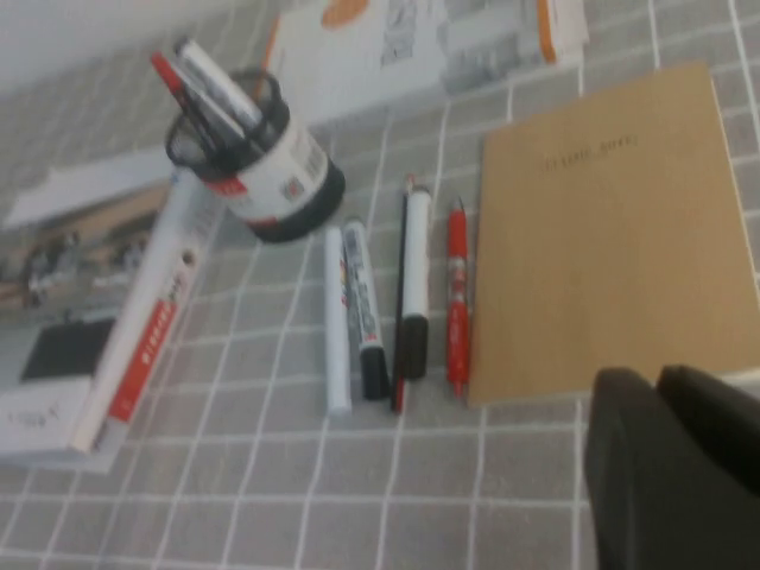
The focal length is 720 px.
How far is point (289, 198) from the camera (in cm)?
50.2
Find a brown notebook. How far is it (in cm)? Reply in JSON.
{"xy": [606, 227], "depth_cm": 38.9}
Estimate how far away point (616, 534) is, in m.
0.100
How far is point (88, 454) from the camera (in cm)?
47.0
